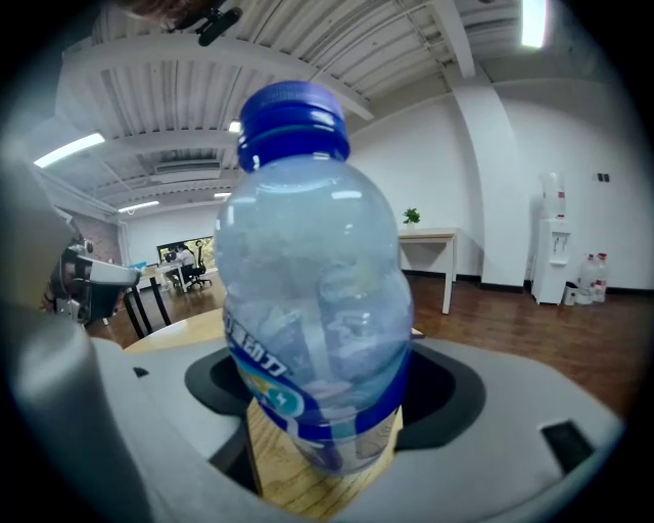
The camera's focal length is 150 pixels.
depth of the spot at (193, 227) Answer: 4.06 m
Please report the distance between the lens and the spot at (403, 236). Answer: 1.31 m
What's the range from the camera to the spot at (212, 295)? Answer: 2.58 m
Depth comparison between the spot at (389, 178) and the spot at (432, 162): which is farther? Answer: The spot at (389, 178)
